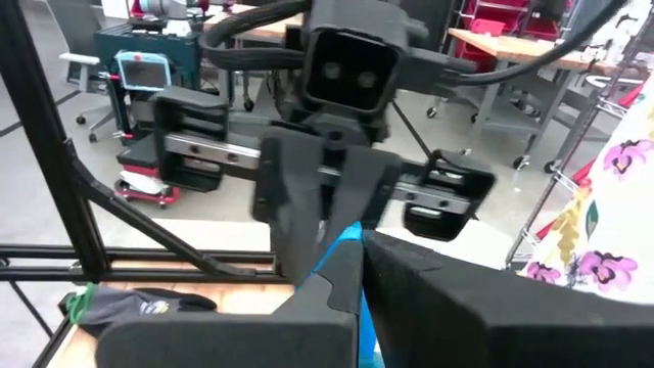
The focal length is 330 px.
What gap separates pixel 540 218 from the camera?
1547mm

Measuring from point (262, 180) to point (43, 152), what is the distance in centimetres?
48.7

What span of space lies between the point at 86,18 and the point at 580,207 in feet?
10.643

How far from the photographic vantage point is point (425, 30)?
16.3 centimetres

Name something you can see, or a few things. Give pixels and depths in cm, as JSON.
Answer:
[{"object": "glove", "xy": [138, 305], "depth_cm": 55.8}]

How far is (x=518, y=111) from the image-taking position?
126.38 inches

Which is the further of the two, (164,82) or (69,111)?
(69,111)

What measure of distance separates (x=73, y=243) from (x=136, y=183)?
1.489 metres

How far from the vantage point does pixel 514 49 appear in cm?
271.7

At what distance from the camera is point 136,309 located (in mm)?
552

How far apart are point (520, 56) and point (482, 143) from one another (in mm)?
962

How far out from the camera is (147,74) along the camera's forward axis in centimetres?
211.9

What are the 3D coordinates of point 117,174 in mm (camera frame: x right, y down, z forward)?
(-1417, -79, 2203)

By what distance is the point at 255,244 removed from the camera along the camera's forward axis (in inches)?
29.64

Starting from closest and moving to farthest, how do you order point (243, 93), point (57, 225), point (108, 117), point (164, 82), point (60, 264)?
point (60, 264)
point (57, 225)
point (164, 82)
point (108, 117)
point (243, 93)

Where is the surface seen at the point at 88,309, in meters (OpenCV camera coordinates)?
(-0.386, 0.198, 0.527)

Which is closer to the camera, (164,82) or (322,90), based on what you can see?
(322,90)

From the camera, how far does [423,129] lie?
11.223 feet
